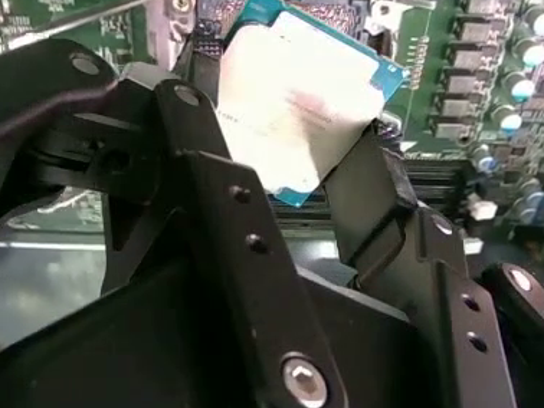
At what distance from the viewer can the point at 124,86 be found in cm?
11.0

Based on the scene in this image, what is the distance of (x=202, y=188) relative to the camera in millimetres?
84

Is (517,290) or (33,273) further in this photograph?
(33,273)

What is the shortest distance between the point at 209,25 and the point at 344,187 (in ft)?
0.27

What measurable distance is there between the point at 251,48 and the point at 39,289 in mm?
157

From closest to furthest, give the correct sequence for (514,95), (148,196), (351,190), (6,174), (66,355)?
1. (66,355)
2. (6,174)
3. (148,196)
4. (351,190)
5. (514,95)

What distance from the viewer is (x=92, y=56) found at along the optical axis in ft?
0.34

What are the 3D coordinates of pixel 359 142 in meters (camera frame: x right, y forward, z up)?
(0.023, 0.153, 0.016)

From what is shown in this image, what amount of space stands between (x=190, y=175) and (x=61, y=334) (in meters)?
0.03

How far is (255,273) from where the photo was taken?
7.4cm

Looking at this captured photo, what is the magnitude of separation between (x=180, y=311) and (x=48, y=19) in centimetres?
16.1

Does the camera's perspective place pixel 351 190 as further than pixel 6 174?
Yes

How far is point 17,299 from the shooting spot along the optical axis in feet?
0.77

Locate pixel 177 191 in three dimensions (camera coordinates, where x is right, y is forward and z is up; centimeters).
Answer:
(-1.5, 8.9, 0.2)

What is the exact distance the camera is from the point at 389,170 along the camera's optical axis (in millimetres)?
136

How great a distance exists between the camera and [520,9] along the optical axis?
0.660 ft

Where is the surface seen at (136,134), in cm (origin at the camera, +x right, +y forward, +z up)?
(-2.5, 10.1, 1.3)

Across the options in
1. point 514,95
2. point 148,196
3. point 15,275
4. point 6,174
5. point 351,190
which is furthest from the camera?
point 15,275

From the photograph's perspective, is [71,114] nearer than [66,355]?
No

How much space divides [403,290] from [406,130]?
0.450 feet

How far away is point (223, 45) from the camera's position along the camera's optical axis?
0.14 metres

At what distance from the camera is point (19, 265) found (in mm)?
247

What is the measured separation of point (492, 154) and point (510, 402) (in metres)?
0.18
